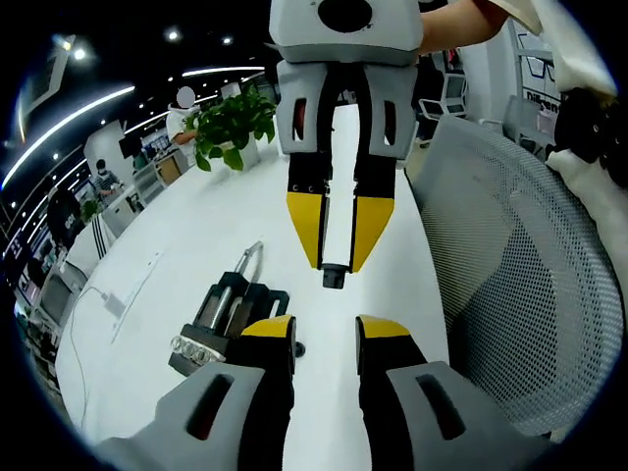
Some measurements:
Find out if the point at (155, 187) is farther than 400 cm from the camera No
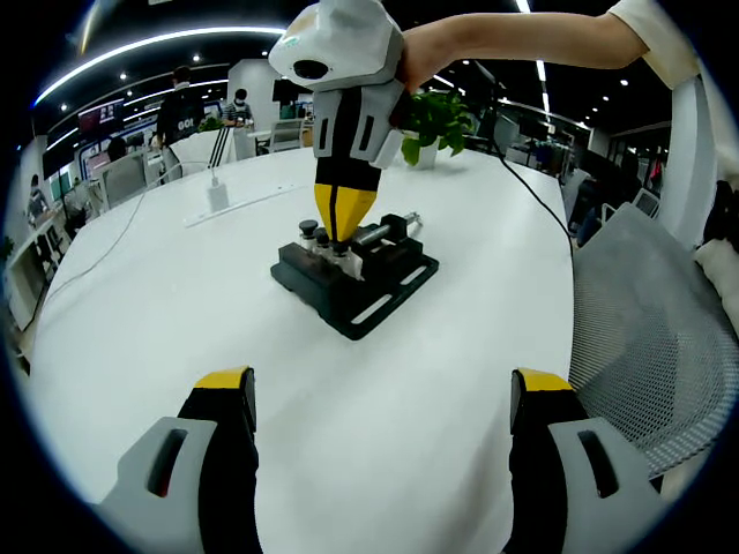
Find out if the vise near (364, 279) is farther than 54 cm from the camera No
